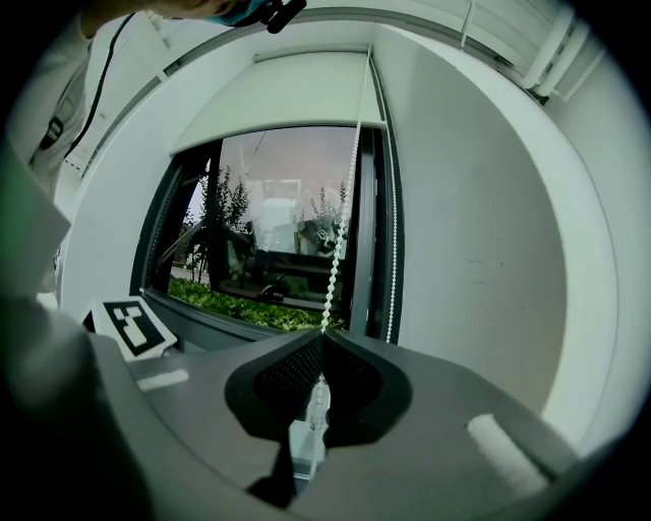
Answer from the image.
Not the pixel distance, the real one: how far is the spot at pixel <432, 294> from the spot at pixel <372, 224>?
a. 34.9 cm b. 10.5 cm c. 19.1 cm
c.

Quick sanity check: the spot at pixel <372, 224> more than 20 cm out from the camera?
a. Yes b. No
a.

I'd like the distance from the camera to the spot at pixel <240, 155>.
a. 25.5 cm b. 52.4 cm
b.

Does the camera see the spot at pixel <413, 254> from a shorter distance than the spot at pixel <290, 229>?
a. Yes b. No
a.

